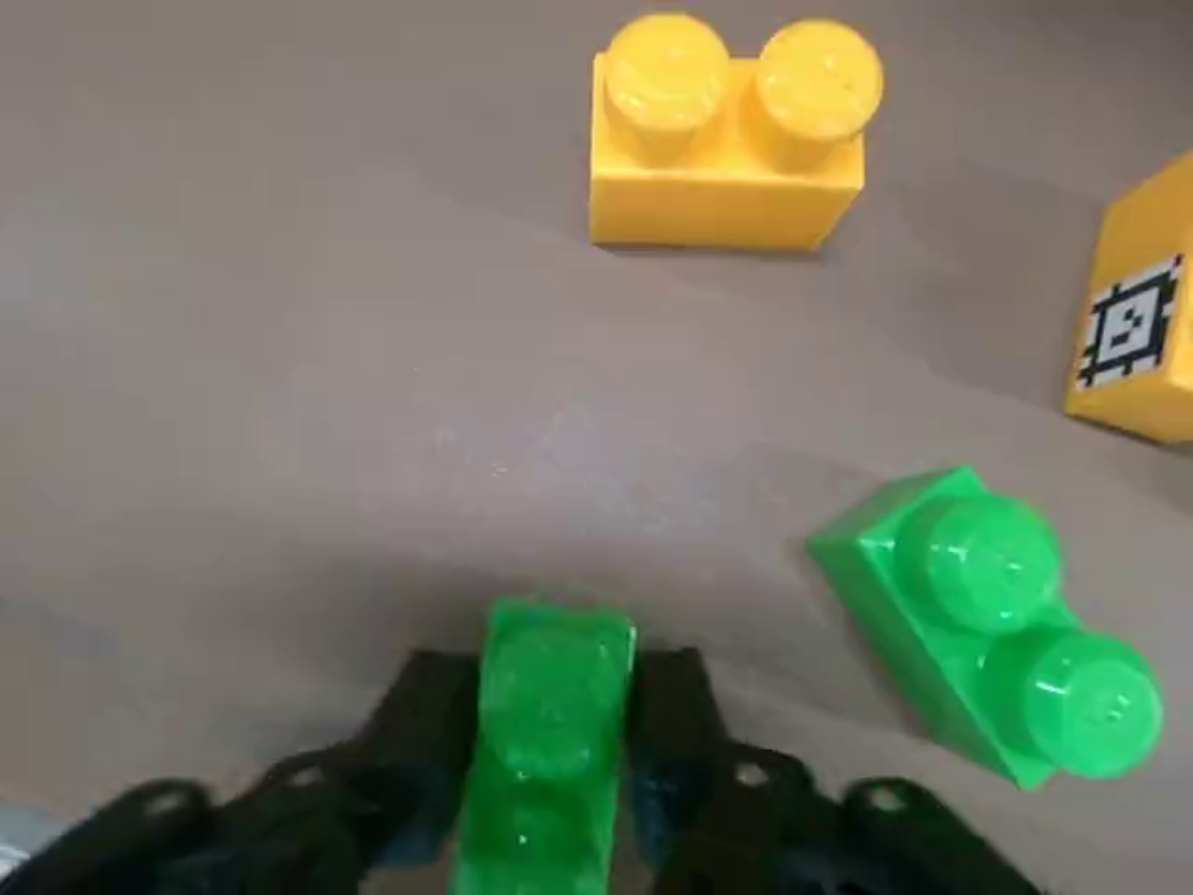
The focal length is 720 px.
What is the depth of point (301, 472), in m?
0.187
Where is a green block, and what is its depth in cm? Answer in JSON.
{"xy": [946, 567], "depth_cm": 13.7}
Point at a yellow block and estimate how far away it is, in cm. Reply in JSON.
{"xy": [718, 150], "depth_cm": 16.0}
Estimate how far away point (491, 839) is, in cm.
12.4
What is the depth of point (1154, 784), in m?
0.185
